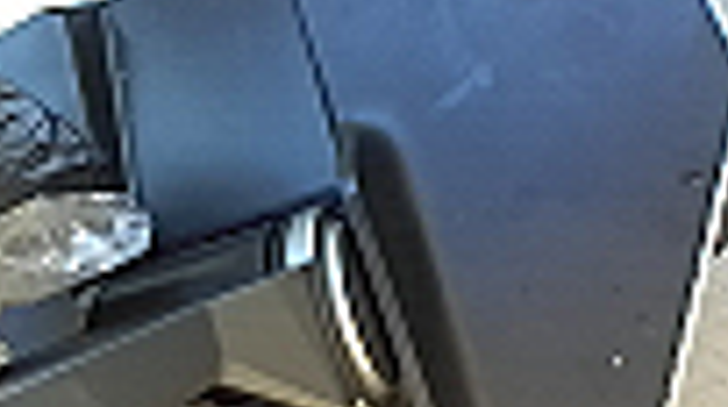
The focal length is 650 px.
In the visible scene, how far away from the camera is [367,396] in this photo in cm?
36.3

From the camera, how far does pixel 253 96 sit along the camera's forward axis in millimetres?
492

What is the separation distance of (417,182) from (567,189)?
8.9 centimetres

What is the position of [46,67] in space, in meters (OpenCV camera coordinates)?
(-0.279, -0.119, 0.542)

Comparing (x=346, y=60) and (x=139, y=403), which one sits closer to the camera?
(x=139, y=403)

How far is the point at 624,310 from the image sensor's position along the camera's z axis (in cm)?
38.4

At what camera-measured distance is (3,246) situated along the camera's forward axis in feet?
0.980

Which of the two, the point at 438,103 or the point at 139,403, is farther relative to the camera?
the point at 438,103

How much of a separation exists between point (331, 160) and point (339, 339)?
15.1 centimetres

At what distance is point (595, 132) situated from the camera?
39.2 cm

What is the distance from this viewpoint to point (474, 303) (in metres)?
0.402

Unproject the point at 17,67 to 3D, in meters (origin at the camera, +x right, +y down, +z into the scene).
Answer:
(-0.304, -0.119, 0.540)

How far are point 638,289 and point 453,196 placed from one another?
0.116m

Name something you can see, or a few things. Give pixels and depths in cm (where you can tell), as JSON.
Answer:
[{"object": "silvery ring", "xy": [346, 289]}, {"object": "blue-black plate", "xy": [517, 167], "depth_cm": 40.2}, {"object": "grey bar", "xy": [253, 332], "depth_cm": 27.8}]

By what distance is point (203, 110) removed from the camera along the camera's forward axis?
514 millimetres

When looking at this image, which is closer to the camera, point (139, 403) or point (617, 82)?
point (139, 403)

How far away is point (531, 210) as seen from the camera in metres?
0.398

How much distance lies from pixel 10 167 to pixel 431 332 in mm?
256
